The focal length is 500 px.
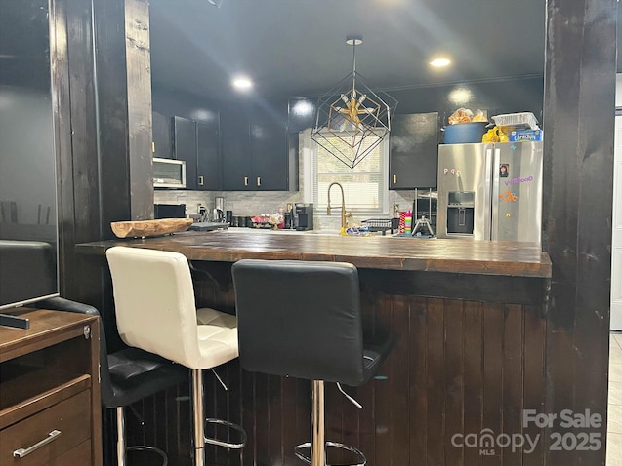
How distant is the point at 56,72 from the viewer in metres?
2.05

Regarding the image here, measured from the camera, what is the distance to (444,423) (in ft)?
6.25

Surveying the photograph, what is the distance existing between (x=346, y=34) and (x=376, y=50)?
459 mm

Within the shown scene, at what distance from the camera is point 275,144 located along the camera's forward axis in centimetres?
585

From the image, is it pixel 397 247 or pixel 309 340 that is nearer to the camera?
pixel 309 340

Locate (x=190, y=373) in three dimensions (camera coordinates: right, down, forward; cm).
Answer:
(-45, 53, 186)

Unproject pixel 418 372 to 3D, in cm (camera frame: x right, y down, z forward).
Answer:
(42, 54, 193)

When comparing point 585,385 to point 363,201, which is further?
point 363,201

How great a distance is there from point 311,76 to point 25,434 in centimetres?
415

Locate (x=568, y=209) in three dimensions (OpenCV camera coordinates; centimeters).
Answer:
(83, -8, 160)

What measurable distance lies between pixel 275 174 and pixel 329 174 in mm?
664

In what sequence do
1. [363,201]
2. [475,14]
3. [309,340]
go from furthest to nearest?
[363,201]
[475,14]
[309,340]

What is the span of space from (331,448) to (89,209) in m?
1.47

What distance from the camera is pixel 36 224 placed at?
156cm

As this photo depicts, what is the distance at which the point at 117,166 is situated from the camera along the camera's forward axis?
2270 mm

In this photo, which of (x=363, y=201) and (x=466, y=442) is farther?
(x=363, y=201)

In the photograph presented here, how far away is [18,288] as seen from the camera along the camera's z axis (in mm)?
1511

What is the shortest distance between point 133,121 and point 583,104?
184cm

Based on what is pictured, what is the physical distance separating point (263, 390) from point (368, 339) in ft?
2.07

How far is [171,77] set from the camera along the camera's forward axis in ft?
16.1

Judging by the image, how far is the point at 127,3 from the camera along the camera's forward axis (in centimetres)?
226

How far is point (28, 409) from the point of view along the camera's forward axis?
1340mm

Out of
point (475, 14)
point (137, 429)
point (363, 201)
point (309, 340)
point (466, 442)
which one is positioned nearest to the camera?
point (309, 340)
